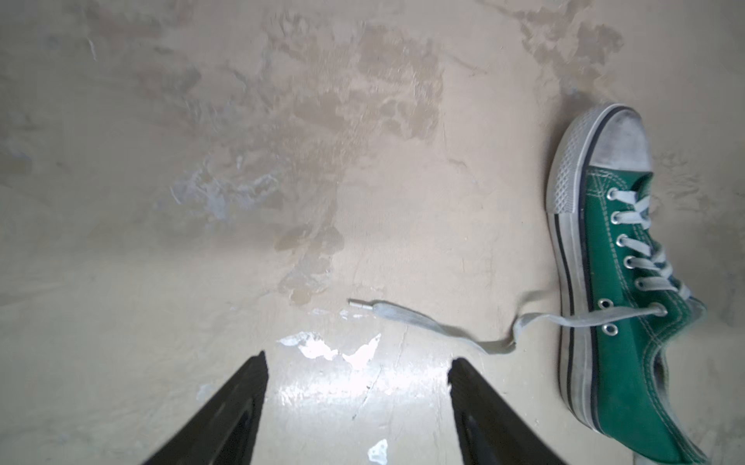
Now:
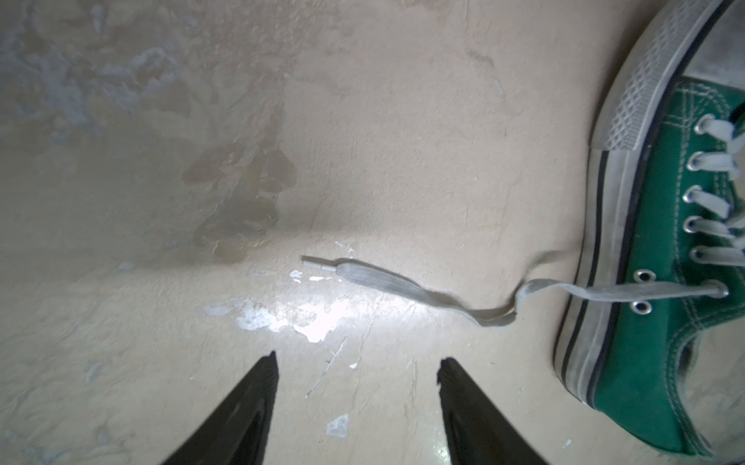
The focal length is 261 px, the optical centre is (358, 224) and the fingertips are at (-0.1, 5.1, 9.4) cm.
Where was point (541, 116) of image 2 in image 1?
[505, 194]
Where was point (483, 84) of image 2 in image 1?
[461, 177]
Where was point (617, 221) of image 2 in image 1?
[577, 263]
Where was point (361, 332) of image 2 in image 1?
[393, 360]
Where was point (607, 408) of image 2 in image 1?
[611, 428]
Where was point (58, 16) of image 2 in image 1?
[219, 163]
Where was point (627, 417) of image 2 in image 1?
[628, 435]
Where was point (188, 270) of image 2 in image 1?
[273, 310]
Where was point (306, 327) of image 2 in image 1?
[351, 356]
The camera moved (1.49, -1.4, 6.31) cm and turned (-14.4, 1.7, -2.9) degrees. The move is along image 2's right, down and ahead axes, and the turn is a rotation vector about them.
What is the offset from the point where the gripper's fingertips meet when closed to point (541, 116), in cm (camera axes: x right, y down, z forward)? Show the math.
Same point in image 1: (505, 194)
Lens distortion: small
With the camera's turn undone = (505, 194) rotated by (14.4, -1.7, 2.9) degrees = (506, 133)
Shift in x = 506 - 541 = -35 px
Pixels from centre = 506 - 358 = 148 px
Depth = (focal length × move right - pixels from centre × move ahead) / shift = (261 × 1.49 - 148 × 6.31) / (-35) = (388.89 - 933.88) / (-35) = -544.99 / (-35) = 15.6 cm
Right of the camera ≈ 11.0 cm
Down from the camera ≈ -6.1 cm
Offset = (right, down, depth) - fingertips = (11.0, -6.1, 15.6) - (-0.1, 5.1, 9.4) = (11.1, -11.2, 6.2) cm
If I closed now, would that point be between the fingertips? no
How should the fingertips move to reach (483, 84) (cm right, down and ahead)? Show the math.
Same point in image 1: (461, 177)
Lens distortion: small, but non-square pixels can throw off triangulation
Depth ≈ 14.3 cm
Right of the camera ≈ 6.9 cm
Down from the camera ≈ -7.2 cm
Offset = (right, down, depth) - fingertips = (6.9, -7.2, 14.3) - (-0.1, 5.1, 9.4) = (7.0, -12.3, 4.9) cm
If I closed now, would that point be between the fingertips? no
